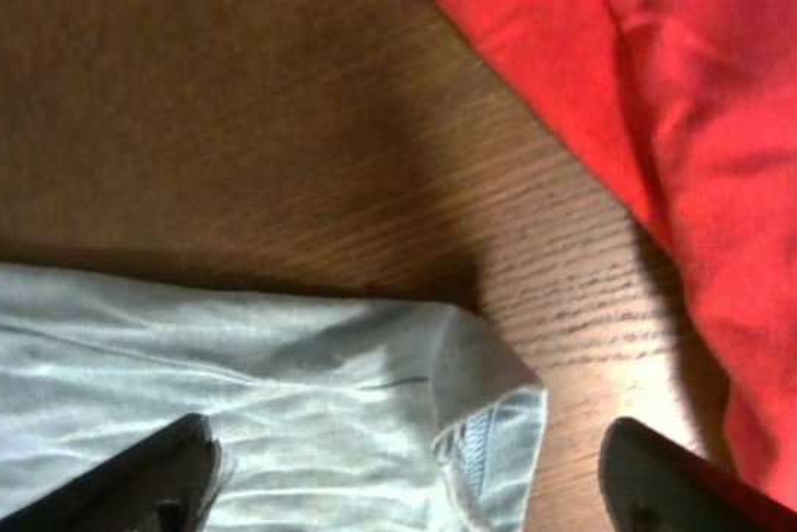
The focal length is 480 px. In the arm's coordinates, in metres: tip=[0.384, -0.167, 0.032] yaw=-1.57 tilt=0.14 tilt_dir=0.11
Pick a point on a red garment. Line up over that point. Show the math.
Red garment: pixel (712, 98)
Where the gripper would land: (410, 350)
Gap right in the picture ≈ 0.062 m
Gap up in the picture ≈ 0.065 m
Picture right, in the arm's axes = (cos(yaw), sin(yaw)) = (cos(-1.57), sin(-1.57)) = (0.001, -1.000)
Picture up, in the arm's axes = (-sin(yaw), cos(yaw)) = (1.000, 0.001)
Move = gap right × picture right + gap up × picture up = 0.062 × (0.001, -1.000) + 0.065 × (1.000, 0.001) = (0.065, -0.062) m
Target = tip + move = (0.384, -0.167) + (0.065, -0.062) = (0.449, -0.229) m
Distance to move = √(0.065² + (-0.062)²) = 0.090 m
Already lined up (within 0.02 m)? 0.090 ≥ 0.02, so no
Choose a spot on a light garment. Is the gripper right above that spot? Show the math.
Light garment: pixel (371, 399)
Where the gripper would land: (410, 350)
Gap right in the picture ≈ -0.011 m
Gap up in the picture ≈ -0.016 m
Picture right, in the arm's axes = (cos(yaw), sin(yaw)) = (cos(-1.57), sin(-1.57)) = (0.001, -1.000)
Picture up, in the arm's axes = (-sin(yaw), cos(yaw)) = (1.000, 0.001)
Move = gap right × picture right + gap up × picture up = -0.011 × (0.001, -1.000) + (-0.016) × (1.000, 0.001) = (-0.016, 0.011) m
Target = tip + move = (0.384, -0.167) + (-0.016, 0.011) = (0.368, -0.156) m
Distance to move = √((-0.016)² + 0.011²) = 0.019 m
Lined up (within 0.02 m)? 0.019 < 0.02, so yes
